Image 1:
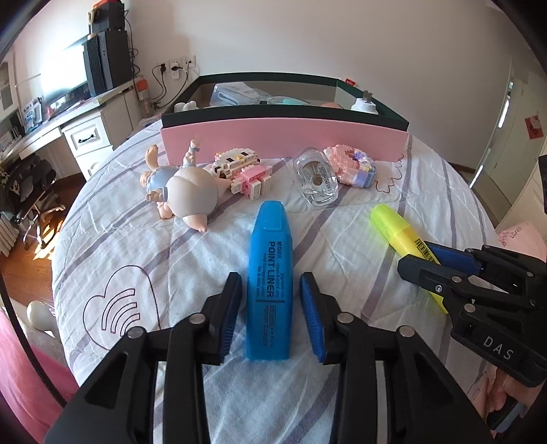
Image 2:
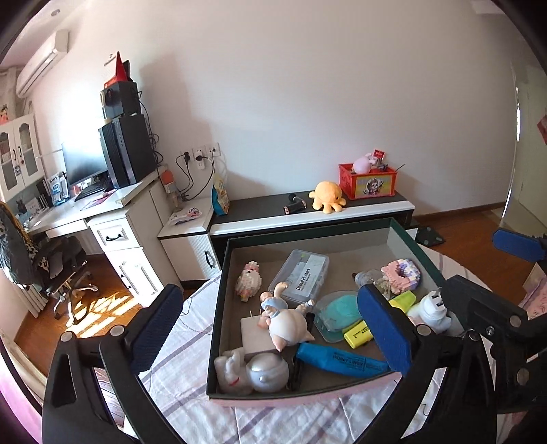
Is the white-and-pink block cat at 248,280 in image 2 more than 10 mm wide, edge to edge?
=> Yes.
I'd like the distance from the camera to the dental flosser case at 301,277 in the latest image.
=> Approximately 264 mm.
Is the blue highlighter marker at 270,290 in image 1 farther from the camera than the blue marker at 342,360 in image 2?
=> No.
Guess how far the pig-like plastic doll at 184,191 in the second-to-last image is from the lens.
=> Approximately 130 mm.
